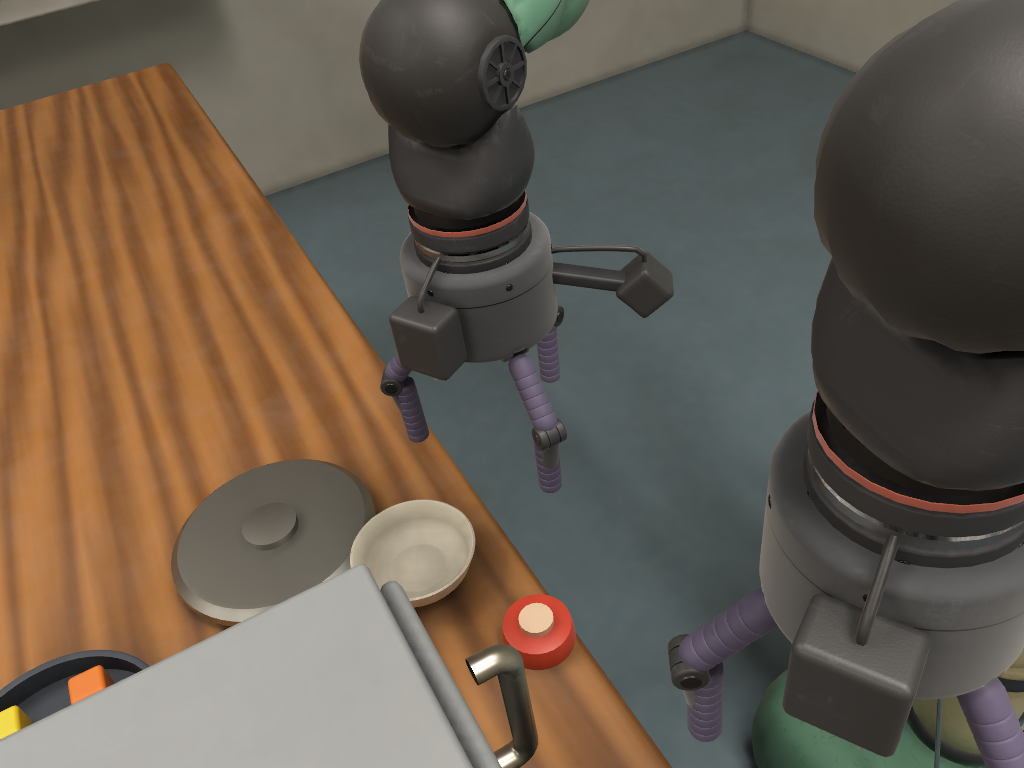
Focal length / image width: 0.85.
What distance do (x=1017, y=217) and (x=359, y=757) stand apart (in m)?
0.320

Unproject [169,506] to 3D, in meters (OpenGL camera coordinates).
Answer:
(-0.345, -0.123, -0.885)

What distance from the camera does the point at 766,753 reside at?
1.442 meters

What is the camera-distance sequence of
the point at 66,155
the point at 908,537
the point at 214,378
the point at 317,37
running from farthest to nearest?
the point at 317,37 → the point at 66,155 → the point at 214,378 → the point at 908,537

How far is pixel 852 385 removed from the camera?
0.756 feet

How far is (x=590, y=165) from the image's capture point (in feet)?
10.690

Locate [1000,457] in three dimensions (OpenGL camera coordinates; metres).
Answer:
(0.110, -0.017, -0.198)

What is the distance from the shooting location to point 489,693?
0.690m

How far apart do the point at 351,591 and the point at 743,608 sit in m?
0.207

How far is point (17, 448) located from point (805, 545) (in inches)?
38.18

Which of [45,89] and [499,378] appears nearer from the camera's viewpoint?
[499,378]

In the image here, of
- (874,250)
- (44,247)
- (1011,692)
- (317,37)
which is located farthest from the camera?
(317,37)

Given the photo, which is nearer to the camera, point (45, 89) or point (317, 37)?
point (45, 89)

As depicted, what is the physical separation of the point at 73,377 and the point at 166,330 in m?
0.122

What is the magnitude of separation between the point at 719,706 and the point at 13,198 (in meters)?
1.515

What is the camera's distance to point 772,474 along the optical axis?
10.55 inches

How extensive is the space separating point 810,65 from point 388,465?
3.421 m

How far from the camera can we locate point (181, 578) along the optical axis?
2.565ft

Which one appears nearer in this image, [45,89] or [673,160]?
[45,89]

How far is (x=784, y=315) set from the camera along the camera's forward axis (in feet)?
8.096

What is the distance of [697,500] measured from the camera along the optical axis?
2006 millimetres

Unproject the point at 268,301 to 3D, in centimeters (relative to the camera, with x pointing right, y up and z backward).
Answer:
(-31.7, 10.7, -114.4)

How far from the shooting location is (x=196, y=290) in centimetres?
118.4
